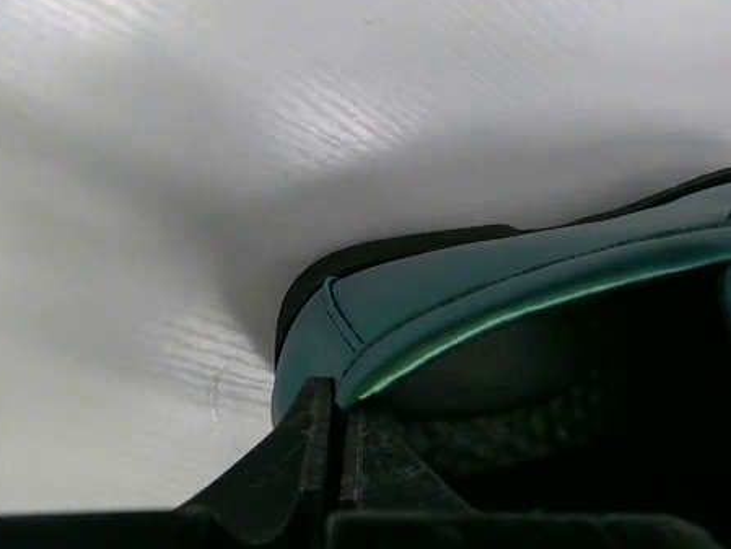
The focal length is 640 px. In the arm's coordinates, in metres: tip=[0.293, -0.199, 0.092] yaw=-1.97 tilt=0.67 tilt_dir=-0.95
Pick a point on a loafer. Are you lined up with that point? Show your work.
Loafer: at (671, 351)
Where the gripper would land, going straight down: (264, 303)
Gap right in the image ≈ 0.134 m
Gap up in the image ≈ -0.020 m
Image right, in the arm's axes = (cos(yaw), sin(yaw)) = (cos(-1.97), sin(-1.97)) = (-0.389, -0.921)
Image up, in the arm's axes = (-sin(yaw), cos(yaw)) = (0.921, -0.389)
Move = gap right · image right + gap up · image up = 0.134 · (-0.389, -0.921) + (-0.020) · (0.921, -0.389) = (-0.071, -0.116) m
Goal = tip + move = (0.293, -0.199) + (-0.071, -0.116) = (0.222, -0.315) m
Length of the move = √((-0.071)² + (-0.116)²) = 0.136 m
Lined up (within 0.02 m)? 0.136 ≥ 0.02, so no
